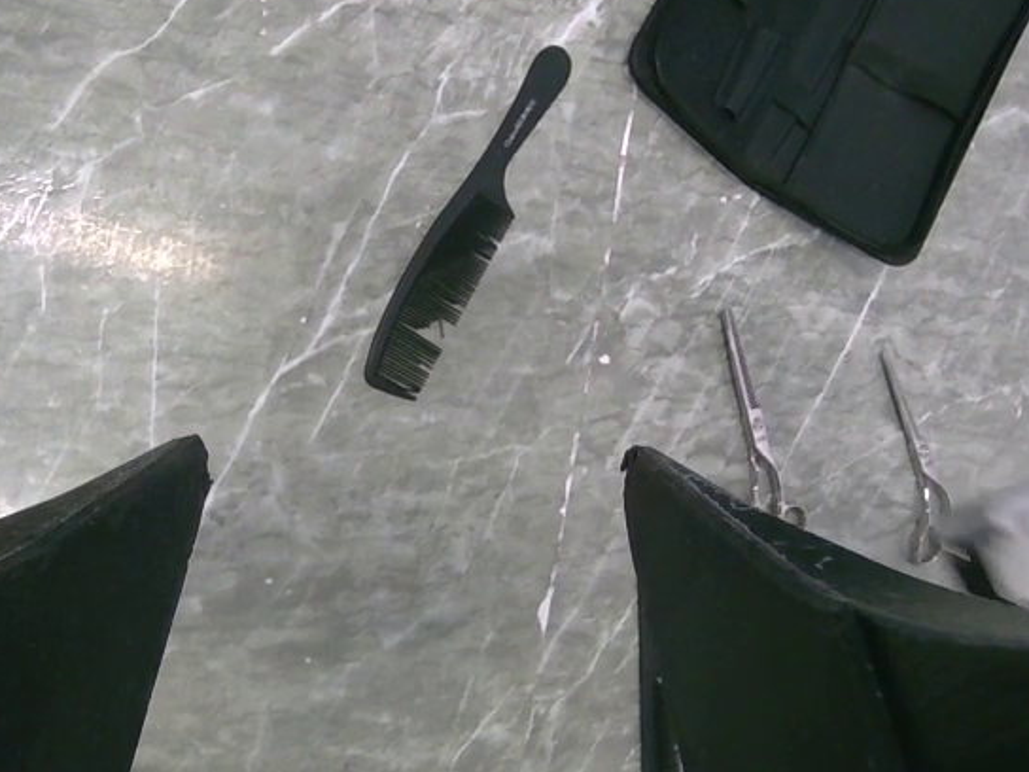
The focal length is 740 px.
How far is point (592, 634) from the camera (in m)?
0.41
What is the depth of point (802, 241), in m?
0.45
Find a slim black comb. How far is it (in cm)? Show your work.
Location: (447, 269)
Endpoints: (380, 391), (563, 51)
Apparent size = √((563 − 380)² + (391 − 51)²) = 386 px
True size ≈ 20.6 cm
Distance = focal length × true size ÷ apparent size = 740 × 20.6 ÷ 386 = 39.5 cm
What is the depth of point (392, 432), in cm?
37.1
